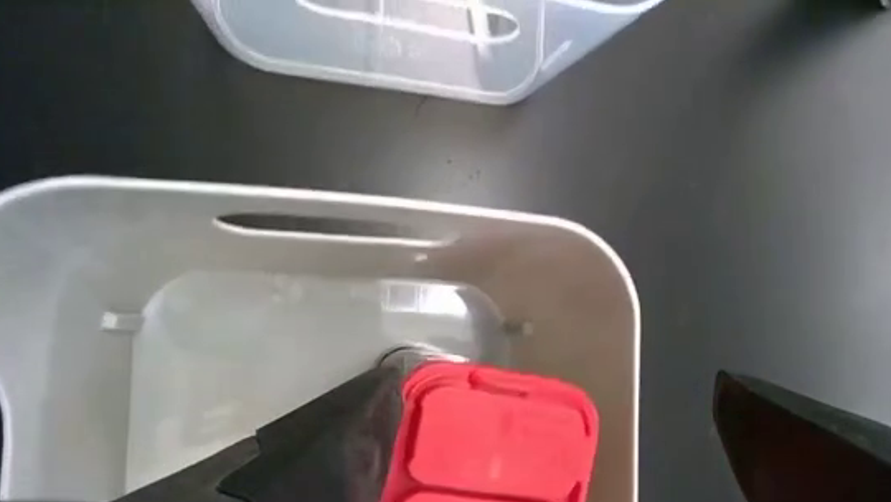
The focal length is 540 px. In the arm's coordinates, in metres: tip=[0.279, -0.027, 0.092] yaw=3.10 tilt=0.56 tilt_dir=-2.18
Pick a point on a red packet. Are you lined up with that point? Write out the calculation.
Red packet: at (482, 479)
Spot straight below the gripper: (539, 387)
Offset right in the picture ≈ -0.014 m
Offset up in the picture ≈ -0.020 m
Picture right, in the arm's axes = (cos(yaw), sin(yaw)) = (cos(3.10), sin(3.10)) = (-0.999, 0.042)
Picture up, in the arm's axes = (-sin(yaw), cos(yaw)) = (-0.042, -0.999)
Move = offset right × picture right + offset up × picture up = -0.014 × (-0.999, 0.042) + (-0.020) × (-0.042, -0.999) = (0.015, 0.019) m
New position = tip + move = (0.279, -0.027) + (0.015, 0.019) = (0.294, -0.008) m
Length of the move = √(0.015² + 0.019²) = 0.024 m
Lined up (within 0.02 m)? 0.024 ≥ 0.02, so no
